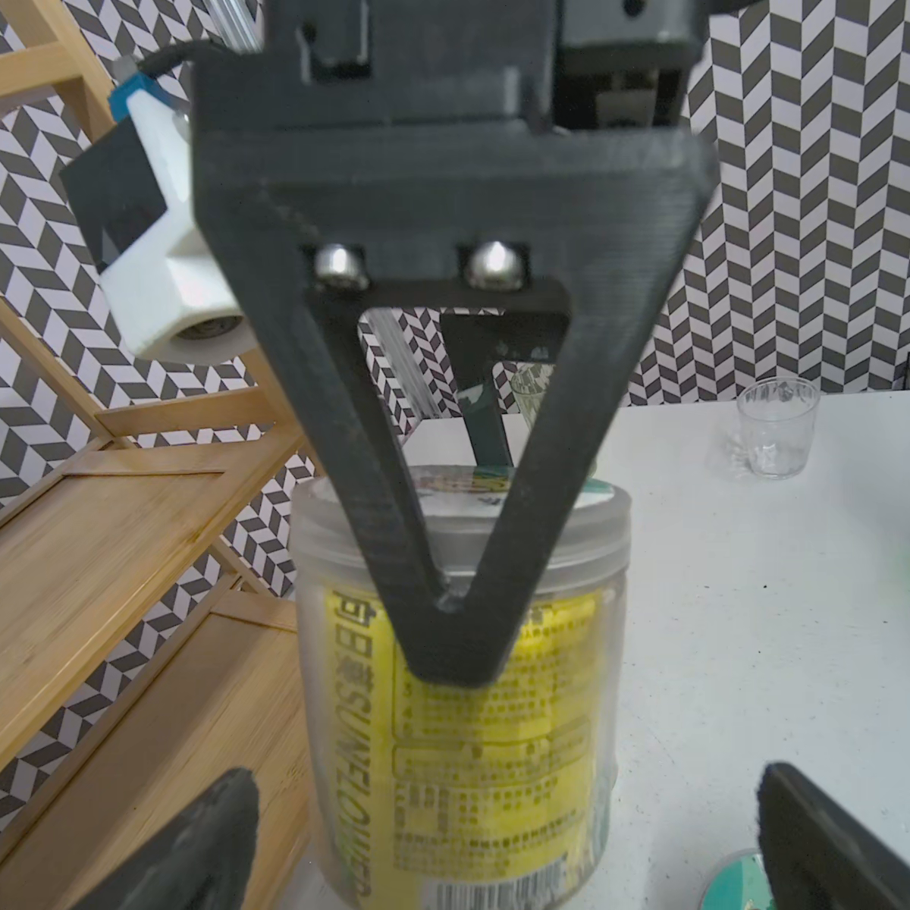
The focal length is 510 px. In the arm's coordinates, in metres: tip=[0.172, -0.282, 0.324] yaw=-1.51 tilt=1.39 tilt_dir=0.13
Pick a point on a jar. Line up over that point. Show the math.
Jar: pixel (497, 734)
Where the gripper would land: (480, 774)
Error right in the picture ≈ 0.005 m
Error up in the picture ≈ 0.005 m
Picture right, in the arm's axes = (cos(yaw), sin(yaw)) = (cos(-1.51), sin(-1.51)) = (0.061, -0.998)
Picture up, in the arm's axes = (-sin(yaw), cos(yaw)) = (0.998, 0.061)
Move = error right * picture right + error up * picture up = 0.005 * (0.061, -0.998) + 0.005 * (0.998, 0.061) = (0.005, -0.005) m
New position = tip + move = (0.172, -0.282) + (0.005, -0.005) = (0.177, -0.287) m
Distance to move = sqrt(0.005^2 + (-0.005)^2) = 0.007 m
Lined up before moving (within 0.02 m)? 0.007 < 0.02, so yes
